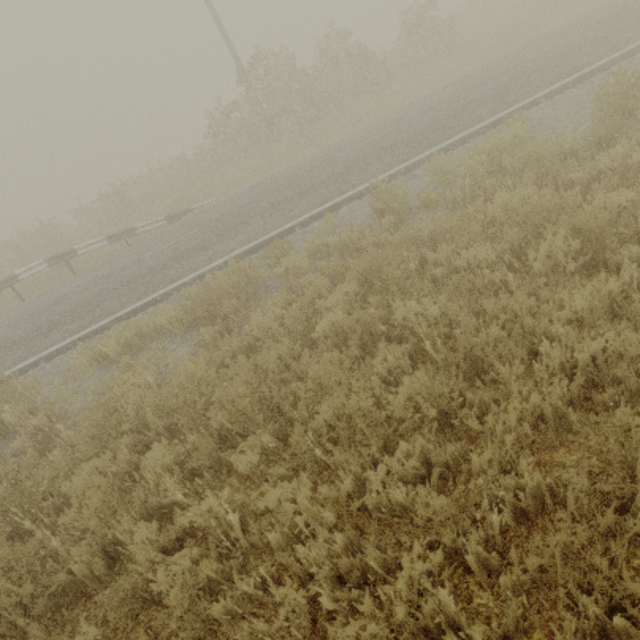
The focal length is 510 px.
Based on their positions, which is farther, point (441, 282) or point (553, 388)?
point (441, 282)

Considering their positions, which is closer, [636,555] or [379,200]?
[636,555]

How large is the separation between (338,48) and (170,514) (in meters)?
24.4

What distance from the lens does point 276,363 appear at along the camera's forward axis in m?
5.90

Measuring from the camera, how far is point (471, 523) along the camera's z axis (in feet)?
10.1

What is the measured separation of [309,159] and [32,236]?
14.5 metres

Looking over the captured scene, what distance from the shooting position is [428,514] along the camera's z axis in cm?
310

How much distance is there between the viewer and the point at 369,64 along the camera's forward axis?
71.9ft

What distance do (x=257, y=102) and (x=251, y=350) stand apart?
55.9ft

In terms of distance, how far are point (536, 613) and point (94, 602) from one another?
148 inches

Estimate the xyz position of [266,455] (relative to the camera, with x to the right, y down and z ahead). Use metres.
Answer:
(-0.50, 1.33, 4.92)

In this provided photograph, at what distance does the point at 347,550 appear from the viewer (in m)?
3.39

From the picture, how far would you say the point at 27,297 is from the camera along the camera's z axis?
61.4ft

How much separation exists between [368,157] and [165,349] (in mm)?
7031

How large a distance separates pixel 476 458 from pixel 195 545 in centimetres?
249

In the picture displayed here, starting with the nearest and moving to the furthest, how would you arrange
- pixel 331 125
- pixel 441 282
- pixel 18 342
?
pixel 441 282 → pixel 18 342 → pixel 331 125

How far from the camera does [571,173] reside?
22.4 feet

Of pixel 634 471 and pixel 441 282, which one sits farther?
pixel 441 282

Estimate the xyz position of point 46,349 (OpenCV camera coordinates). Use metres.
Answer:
(-5.60, 0.66, 11.13)

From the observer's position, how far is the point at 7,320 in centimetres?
1539

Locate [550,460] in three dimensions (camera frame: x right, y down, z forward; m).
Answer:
(1.68, 1.02, 3.47)

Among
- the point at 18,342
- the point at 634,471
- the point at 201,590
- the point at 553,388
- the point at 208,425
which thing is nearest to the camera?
the point at 634,471
